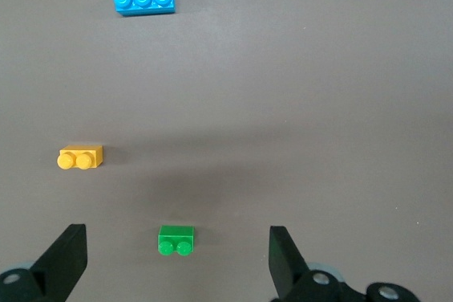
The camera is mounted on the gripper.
Suppose the frame were flipped horizontally; would the green brick at x=174, y=238 then be leftward of the yellow block at x=74, y=156?
yes

If only the left half of the picture were blacked out, would the yellow block at x=74, y=156 be mostly blacked out too?
yes

To drag the blue three-stud brick at x=142, y=1 away from the centre of the photo, which way should it be pulled, left or right?
left

